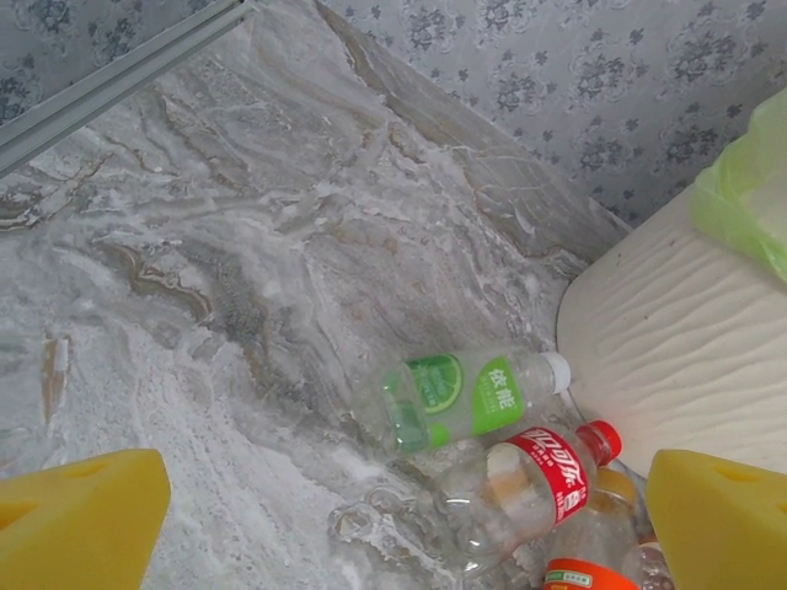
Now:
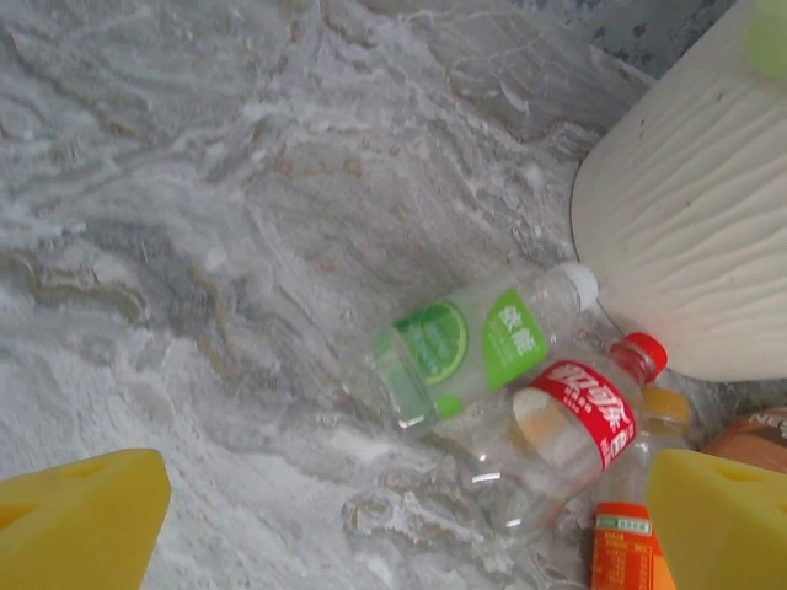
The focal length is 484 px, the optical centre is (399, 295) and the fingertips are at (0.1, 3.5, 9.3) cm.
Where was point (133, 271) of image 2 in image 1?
[208, 282]
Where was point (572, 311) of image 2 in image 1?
[547, 391]
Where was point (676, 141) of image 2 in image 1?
[641, 271]
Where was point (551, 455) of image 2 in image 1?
[514, 499]
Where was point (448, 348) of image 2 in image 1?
[446, 388]
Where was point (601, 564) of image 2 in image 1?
out of view
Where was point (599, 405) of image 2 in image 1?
[560, 462]
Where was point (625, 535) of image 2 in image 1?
[568, 586]
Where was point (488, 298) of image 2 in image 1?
[482, 359]
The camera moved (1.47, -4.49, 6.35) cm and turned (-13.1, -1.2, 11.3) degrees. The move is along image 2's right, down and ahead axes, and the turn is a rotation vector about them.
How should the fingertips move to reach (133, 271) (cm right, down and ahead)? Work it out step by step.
In image 1: (208, 282)
Lens distortion: small
With the camera's turn undone = (208, 282) rotated by (13.1, 1.2, -11.3) degrees = (205, 208)
Shift in x = 205 - 133 = 72 px
Pixels from centre = 205 - 399 = -194 px
Depth = (focal length × move right - pixels from centre × move ahead) / shift = (484 × 1.47 - (-194) × 6.35) / 72 = (711.48 - (-1231.9)) / 72 = 1943.38 / 72 = 27.0 cm
Right of the camera = (x - centre x) × depth / focal length = (133 - 399) × 27.0 / 484 = -14.8 cm
Down from the camera = (y - centre y) × depth / focal length = (271 - 295) × 27.0 / 484 = -1.3 cm
Offset = (right, down, depth) - fingertips = (-14.8, -1.3, 27.0) - (0.1, 3.5, 9.3) = (-14.9, -4.8, 17.7) cm
Between the fingers? no
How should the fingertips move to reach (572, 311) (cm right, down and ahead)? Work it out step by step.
In image 1: (547, 391)
Lens distortion: small
With the camera's turn undone = (547, 391) rotated by (13.1, 1.2, -11.3) degrees = (561, 249)
Shift in y = 249 - 311 = -62 px
Pixels from centre = 249 - 295 = -46 px
Depth = (focal length × move down - pixels from centre × move ahead) / shift = (484 × (-4.49) - (-46) × 6.35) / (-62) = (-2173.16 - (-292.1)) / (-62) = -1881.06 / (-62) = 30.3 cm
Right of the camera = (x - centre x) × depth / focal length = (572 - 399) × 30.3 / 484 = 10.8 cm
Down from the camera = (y - centre y) × depth / focal length = (311 - 295) × 30.3 / 484 = 1.0 cm
Offset = (right, down, depth) - fingertips = (10.8, 1.0, 30.3) - (0.1, 3.5, 9.3) = (10.7, -2.5, 21.0) cm
Between the fingers? no
